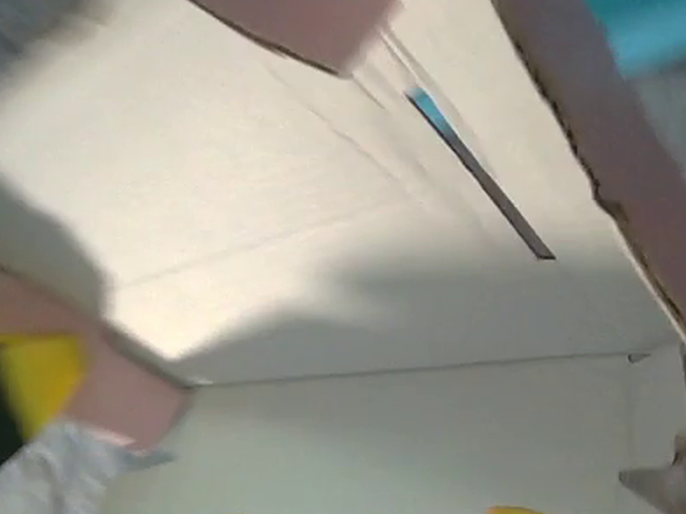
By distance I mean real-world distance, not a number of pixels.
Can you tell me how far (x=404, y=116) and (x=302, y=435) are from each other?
0.141 meters

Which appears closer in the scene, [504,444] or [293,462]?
[504,444]

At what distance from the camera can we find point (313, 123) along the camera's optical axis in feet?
0.456

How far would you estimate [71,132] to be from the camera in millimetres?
165

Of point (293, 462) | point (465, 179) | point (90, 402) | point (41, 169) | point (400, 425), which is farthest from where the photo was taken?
point (90, 402)

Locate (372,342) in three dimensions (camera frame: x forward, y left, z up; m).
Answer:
(0.209, -0.009, -0.026)

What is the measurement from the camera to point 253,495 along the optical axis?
24.0cm

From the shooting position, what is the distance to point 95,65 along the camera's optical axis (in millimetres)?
143

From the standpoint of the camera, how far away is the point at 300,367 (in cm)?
24.0

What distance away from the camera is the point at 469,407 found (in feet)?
0.637

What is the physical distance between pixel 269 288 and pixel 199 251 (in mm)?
23

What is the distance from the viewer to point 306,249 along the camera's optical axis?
0.178 metres

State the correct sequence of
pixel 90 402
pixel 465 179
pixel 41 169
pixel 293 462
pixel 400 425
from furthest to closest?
pixel 90 402, pixel 293 462, pixel 400 425, pixel 41 169, pixel 465 179

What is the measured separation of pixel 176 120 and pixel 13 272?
0.117 meters

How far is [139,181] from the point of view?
6.85 inches

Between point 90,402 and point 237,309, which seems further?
point 90,402

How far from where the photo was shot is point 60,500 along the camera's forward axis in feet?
1.735

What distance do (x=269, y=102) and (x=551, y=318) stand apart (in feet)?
0.283

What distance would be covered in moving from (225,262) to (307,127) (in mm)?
67

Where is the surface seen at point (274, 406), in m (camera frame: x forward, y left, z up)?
(0.252, 0.025, -0.055)

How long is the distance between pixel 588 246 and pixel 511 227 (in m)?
0.017

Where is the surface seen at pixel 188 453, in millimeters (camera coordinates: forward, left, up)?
(271, 61, -78)

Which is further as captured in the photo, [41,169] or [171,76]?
[41,169]
